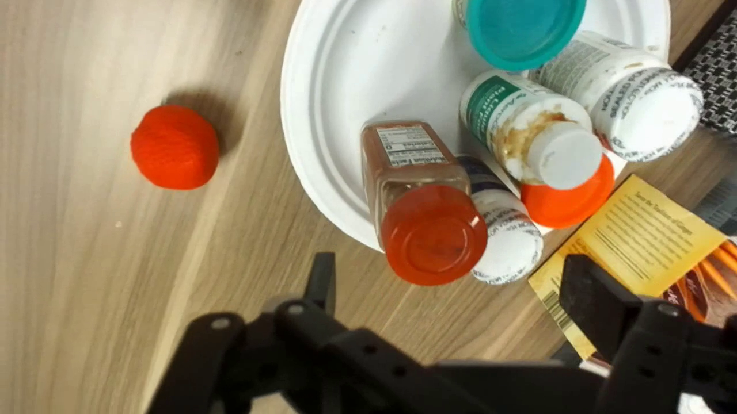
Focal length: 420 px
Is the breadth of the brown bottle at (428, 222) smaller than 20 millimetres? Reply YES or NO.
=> NO.
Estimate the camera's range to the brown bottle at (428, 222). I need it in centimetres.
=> Around 16.9 centimetres.
